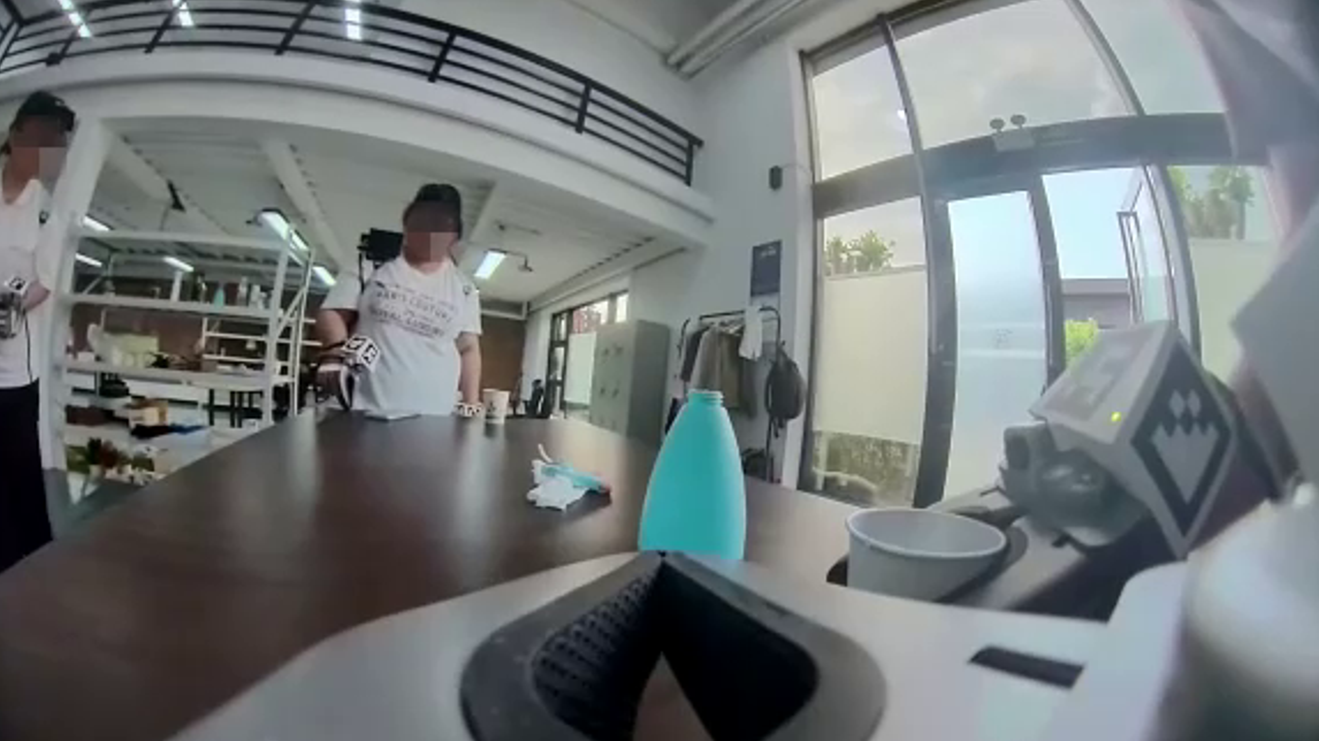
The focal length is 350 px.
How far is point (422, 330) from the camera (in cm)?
103.4
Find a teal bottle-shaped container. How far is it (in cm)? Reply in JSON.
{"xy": [696, 491], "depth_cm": 23.0}
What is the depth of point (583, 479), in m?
0.43
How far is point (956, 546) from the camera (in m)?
0.13
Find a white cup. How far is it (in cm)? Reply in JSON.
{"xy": [905, 553], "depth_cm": 10.4}
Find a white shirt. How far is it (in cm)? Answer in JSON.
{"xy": [413, 316], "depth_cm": 100.5}
